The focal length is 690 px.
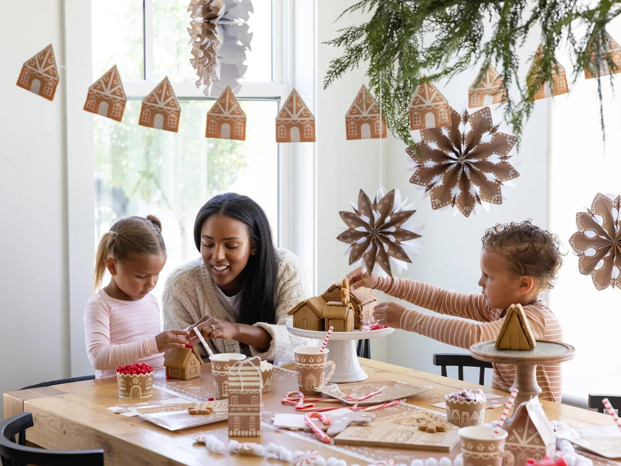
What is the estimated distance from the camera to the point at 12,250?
7.99 feet

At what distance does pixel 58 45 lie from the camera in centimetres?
254

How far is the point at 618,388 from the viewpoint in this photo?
8.29ft

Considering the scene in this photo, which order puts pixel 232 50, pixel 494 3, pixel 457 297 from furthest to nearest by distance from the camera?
pixel 457 297, pixel 232 50, pixel 494 3

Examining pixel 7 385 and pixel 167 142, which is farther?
pixel 167 142

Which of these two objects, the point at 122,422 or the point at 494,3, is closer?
the point at 494,3

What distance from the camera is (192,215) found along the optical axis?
3.12 meters

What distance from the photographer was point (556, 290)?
264 cm

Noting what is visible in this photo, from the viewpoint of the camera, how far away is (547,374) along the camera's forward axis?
176 centimetres

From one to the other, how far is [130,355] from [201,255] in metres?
0.53

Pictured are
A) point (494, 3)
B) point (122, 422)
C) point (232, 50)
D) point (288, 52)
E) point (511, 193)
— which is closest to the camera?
point (494, 3)

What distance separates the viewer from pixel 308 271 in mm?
3234

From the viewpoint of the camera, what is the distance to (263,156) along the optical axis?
10.8 ft

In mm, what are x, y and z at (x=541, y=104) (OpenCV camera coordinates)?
(859, -479, 2569)

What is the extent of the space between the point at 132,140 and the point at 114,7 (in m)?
0.54

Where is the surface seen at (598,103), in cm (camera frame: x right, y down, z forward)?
(113, -51, 271)

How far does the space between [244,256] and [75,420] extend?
0.91 metres

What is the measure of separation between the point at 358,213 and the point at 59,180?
146 cm

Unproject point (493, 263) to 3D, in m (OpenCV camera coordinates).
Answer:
(0.48, 0.08, 1.82)

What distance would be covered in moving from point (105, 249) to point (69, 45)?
2.67 ft

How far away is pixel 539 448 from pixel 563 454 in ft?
0.25

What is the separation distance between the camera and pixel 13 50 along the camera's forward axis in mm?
2421

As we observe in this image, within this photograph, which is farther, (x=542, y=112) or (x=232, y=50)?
(x=542, y=112)
